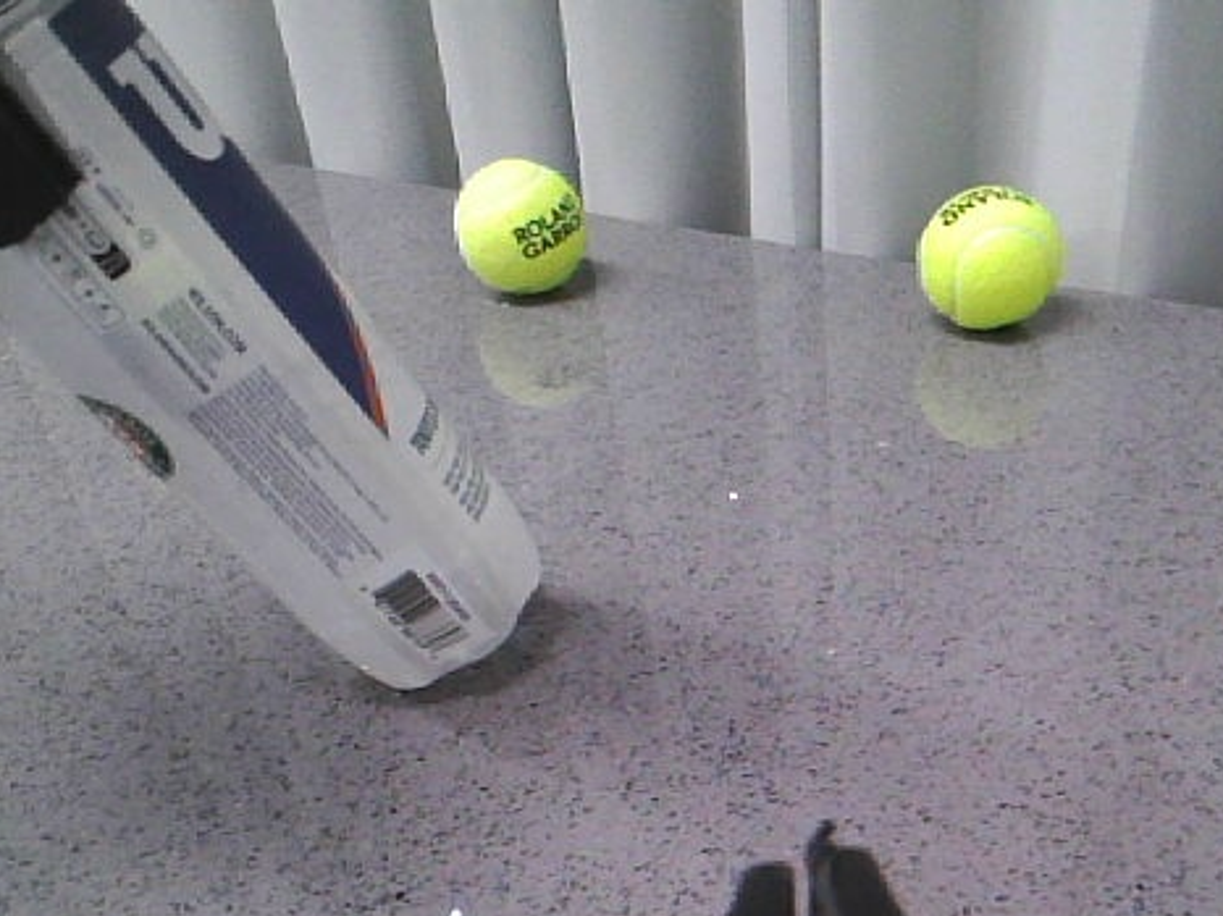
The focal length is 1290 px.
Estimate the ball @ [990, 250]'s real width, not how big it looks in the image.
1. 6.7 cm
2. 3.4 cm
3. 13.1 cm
1
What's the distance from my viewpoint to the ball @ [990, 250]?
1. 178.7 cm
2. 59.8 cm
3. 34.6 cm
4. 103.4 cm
2
